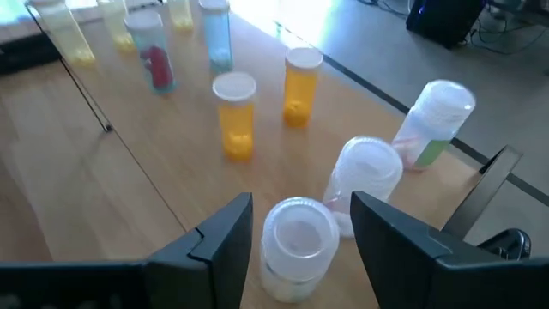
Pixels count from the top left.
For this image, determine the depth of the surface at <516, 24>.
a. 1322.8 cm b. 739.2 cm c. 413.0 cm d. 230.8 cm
d
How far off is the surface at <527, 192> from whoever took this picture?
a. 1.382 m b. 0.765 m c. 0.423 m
a
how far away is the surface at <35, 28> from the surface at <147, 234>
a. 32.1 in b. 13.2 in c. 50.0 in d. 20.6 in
d
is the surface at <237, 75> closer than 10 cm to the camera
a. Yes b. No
b
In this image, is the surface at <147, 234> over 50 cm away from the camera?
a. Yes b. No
b
